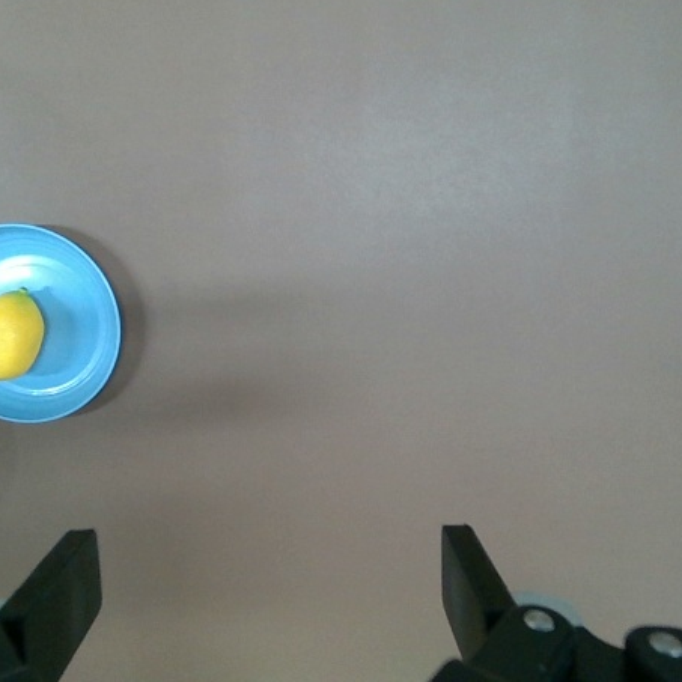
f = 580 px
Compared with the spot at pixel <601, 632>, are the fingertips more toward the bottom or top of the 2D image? top
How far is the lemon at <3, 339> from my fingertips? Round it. 45 cm
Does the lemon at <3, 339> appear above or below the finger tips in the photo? above
